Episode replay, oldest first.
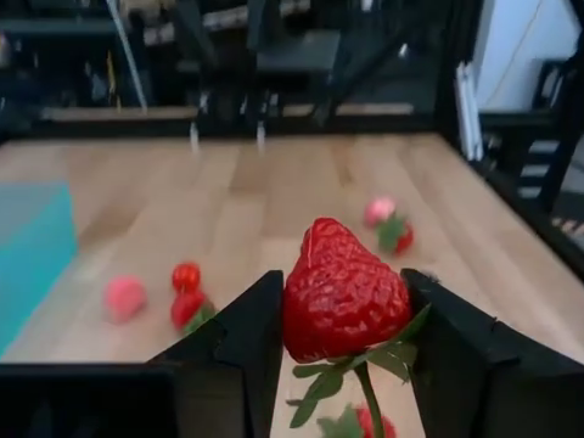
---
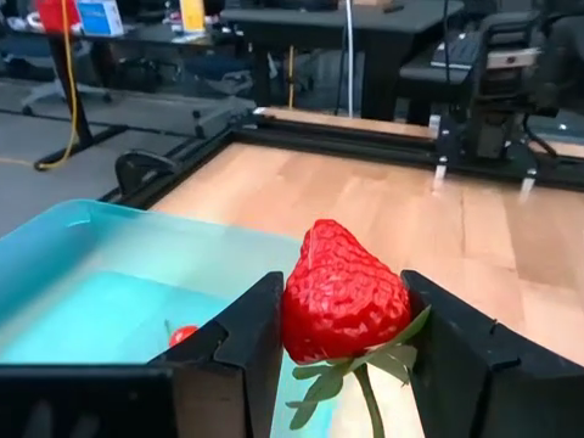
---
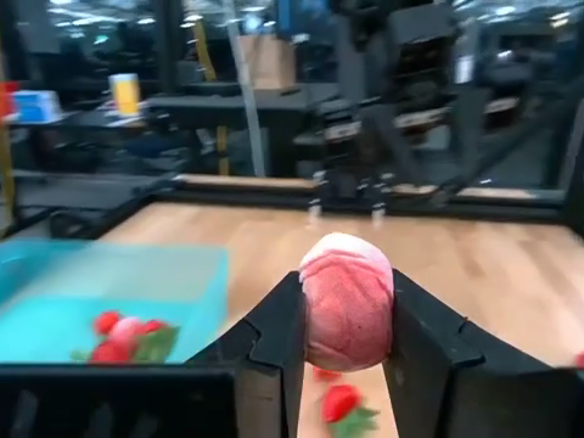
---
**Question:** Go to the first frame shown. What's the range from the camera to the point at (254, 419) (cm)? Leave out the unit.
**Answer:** 7.1

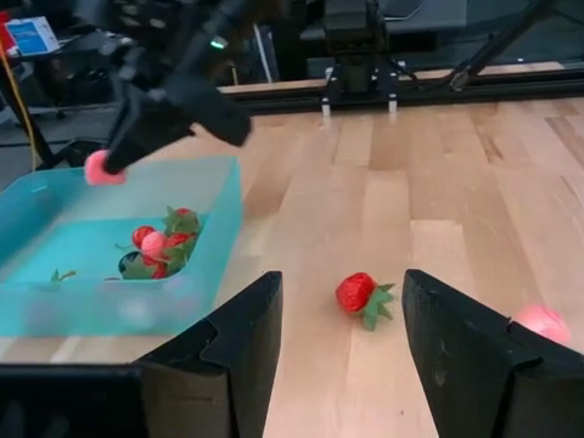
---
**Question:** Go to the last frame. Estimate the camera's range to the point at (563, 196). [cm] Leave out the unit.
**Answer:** 38.5

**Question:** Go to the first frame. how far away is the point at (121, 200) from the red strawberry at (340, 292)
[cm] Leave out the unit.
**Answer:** 45.4

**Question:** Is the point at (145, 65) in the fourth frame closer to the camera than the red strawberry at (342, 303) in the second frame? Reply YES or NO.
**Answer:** NO.

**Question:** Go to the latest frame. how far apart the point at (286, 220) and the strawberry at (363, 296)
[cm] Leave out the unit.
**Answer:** 15.5

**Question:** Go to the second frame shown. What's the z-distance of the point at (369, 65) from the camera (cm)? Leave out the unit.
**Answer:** 81.3

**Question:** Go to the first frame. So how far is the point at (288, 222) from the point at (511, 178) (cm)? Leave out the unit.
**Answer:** 48.1

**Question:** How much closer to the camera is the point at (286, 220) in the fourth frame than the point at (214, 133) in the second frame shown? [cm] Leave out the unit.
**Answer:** 16.6

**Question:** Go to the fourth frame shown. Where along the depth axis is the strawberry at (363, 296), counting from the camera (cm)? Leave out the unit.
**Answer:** 29.3

